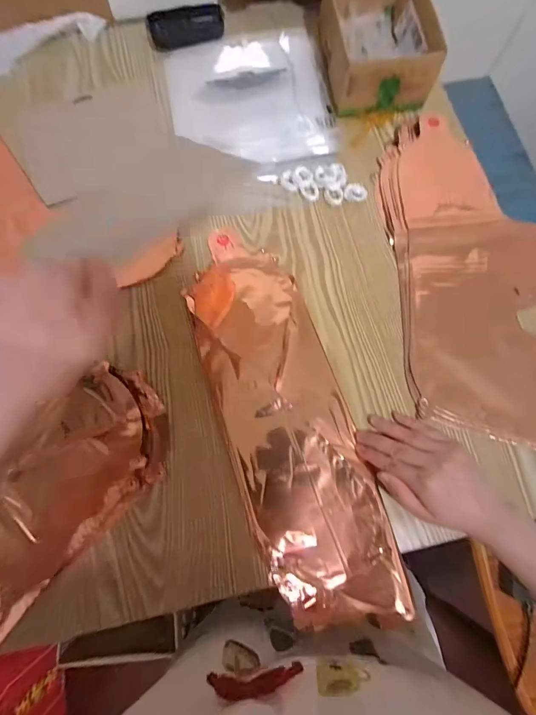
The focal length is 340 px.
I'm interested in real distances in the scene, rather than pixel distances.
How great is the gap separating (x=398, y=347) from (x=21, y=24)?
2.432 ft

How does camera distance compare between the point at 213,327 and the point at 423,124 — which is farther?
the point at 423,124

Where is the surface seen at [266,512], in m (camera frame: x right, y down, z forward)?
(-0.002, 0.161, 0.348)

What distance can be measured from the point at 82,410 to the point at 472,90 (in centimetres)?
72.0

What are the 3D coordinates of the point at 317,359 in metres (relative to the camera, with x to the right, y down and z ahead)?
(0.057, 0.002, 0.384)

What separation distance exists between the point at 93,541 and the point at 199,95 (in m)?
0.572

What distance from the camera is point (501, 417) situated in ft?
1.233

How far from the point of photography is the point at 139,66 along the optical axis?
50.2 centimetres

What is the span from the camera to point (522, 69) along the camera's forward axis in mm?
1176

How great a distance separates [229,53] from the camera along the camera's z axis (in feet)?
1.608

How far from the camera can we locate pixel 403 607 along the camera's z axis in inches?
12.45

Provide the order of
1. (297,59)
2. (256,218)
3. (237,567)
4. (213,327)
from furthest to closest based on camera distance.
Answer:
(297,59) > (256,218) > (213,327) > (237,567)

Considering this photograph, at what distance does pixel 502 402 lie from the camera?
0.380 m

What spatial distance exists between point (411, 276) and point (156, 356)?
0.320 meters

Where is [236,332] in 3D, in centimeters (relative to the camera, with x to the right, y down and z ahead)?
(-3.7, -2.9, 39.0)

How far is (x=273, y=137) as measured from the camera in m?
0.459

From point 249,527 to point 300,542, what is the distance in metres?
0.054

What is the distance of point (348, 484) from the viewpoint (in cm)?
34.8

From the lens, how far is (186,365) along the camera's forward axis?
1.265 ft

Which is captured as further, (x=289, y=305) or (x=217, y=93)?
(x=217, y=93)

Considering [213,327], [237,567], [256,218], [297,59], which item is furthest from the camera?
[297,59]

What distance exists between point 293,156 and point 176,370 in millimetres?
327

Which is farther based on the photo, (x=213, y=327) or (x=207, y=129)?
(x=207, y=129)
